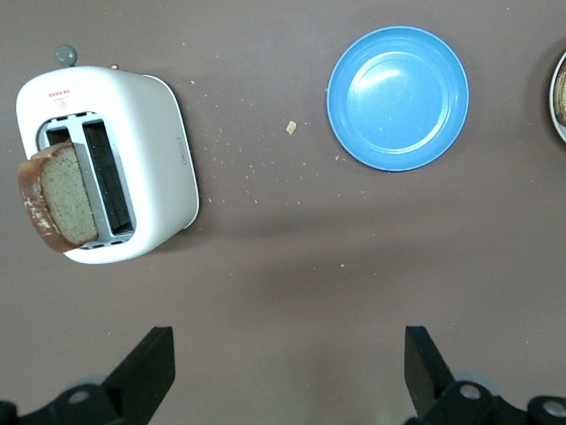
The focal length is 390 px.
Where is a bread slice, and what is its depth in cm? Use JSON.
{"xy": [51, 179], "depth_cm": 38.2}
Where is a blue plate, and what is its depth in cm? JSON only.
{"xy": [398, 93], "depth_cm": 56.3}
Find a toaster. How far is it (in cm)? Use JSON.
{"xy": [120, 118], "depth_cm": 42.3}
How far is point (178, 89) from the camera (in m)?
0.575
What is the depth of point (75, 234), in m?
0.404
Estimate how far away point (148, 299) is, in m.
0.632
